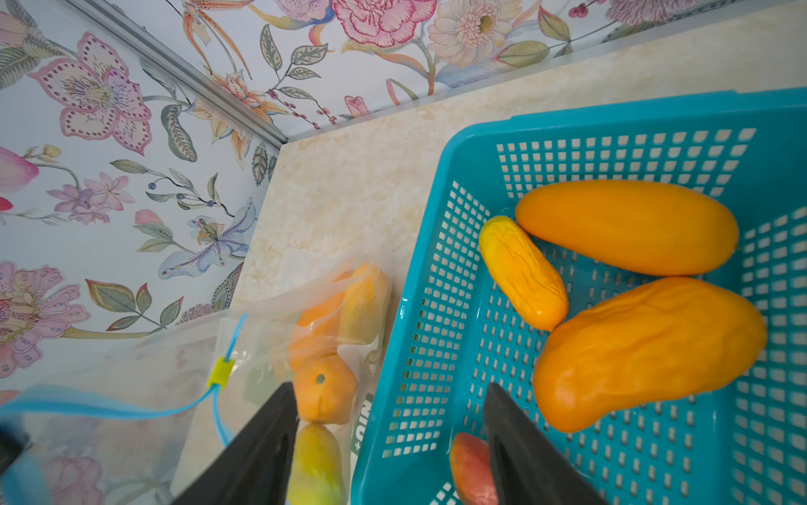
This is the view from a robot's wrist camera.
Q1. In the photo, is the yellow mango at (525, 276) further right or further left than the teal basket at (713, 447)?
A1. Left

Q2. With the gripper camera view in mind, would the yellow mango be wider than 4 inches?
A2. No

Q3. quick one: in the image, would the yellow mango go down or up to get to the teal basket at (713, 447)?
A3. Down

